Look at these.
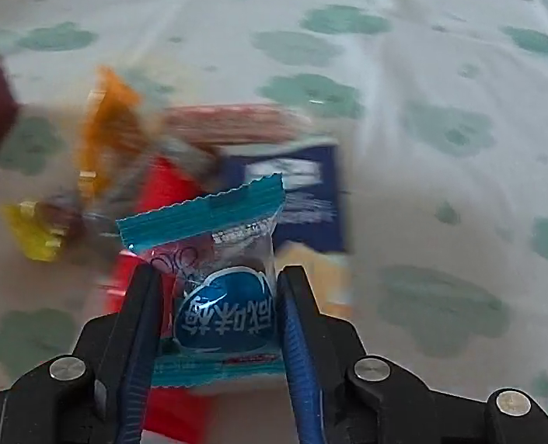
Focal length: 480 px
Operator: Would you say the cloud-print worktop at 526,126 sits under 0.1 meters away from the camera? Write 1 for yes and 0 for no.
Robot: 0
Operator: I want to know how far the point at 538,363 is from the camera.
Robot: ~0.201 meters
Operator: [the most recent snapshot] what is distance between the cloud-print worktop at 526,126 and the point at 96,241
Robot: ~0.283 meters
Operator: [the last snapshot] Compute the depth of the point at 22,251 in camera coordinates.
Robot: ~0.225 meters
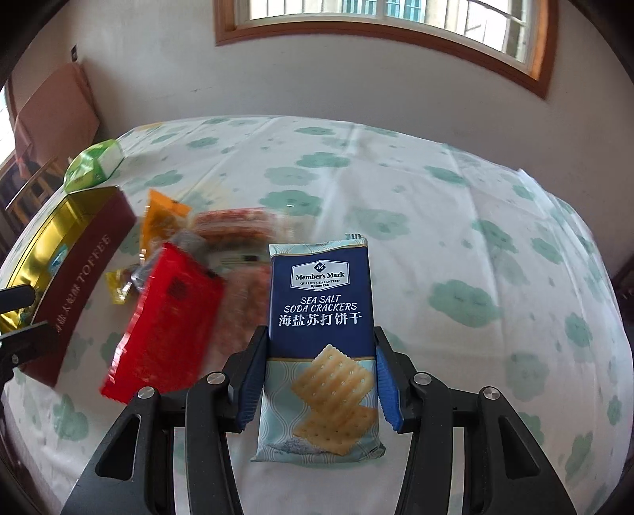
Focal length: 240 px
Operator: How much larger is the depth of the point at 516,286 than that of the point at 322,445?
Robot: ~0.108 meters
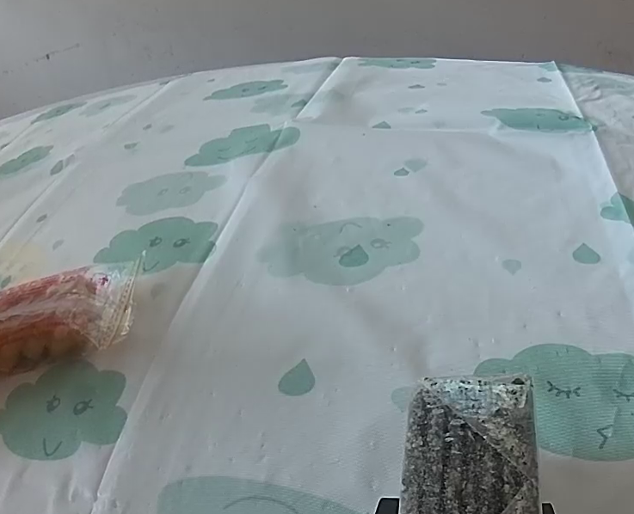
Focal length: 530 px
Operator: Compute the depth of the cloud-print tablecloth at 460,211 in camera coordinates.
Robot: ~0.225 meters
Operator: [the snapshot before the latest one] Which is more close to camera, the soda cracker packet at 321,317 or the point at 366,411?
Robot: the point at 366,411
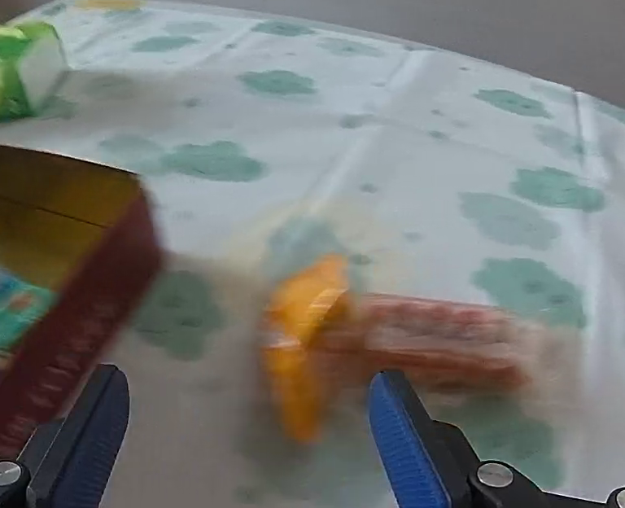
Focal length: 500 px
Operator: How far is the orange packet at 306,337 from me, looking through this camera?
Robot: ~0.181 meters
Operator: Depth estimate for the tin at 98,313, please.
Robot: ~0.203 meters
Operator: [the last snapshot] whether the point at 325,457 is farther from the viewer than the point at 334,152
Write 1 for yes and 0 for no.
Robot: 0
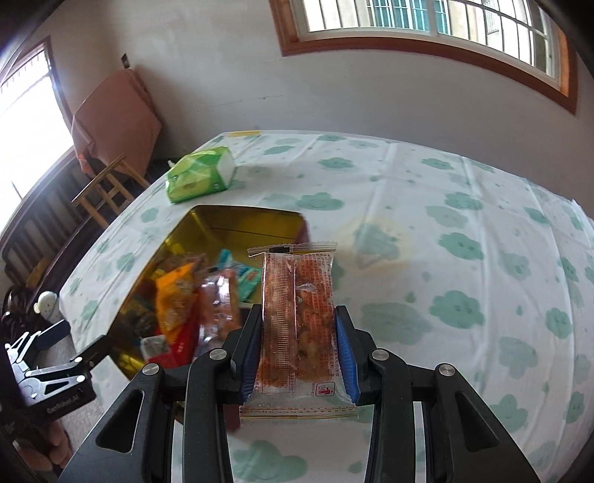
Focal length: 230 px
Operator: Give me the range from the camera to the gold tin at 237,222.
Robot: ~0.300 meters
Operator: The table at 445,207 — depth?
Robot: ~0.283 meters
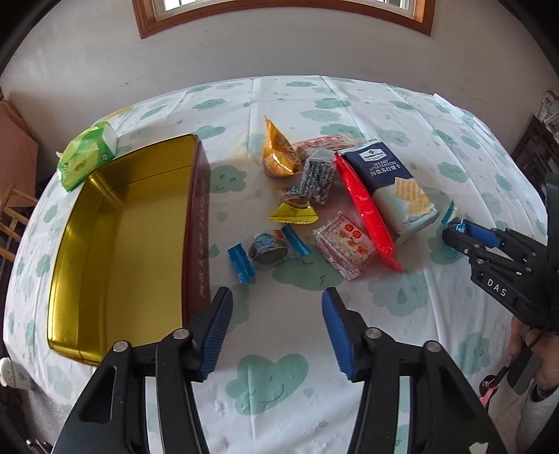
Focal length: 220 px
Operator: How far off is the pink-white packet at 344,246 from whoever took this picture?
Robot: ~0.169 meters
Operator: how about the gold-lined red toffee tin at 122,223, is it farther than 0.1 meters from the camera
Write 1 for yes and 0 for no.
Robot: 1
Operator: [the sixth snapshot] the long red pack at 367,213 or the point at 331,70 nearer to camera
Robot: the long red pack at 367,213
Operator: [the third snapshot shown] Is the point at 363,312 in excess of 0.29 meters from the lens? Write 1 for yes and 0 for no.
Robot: 0
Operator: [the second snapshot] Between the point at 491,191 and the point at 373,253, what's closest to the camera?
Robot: the point at 373,253
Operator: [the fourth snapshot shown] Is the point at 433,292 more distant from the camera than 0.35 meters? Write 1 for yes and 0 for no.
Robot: 0
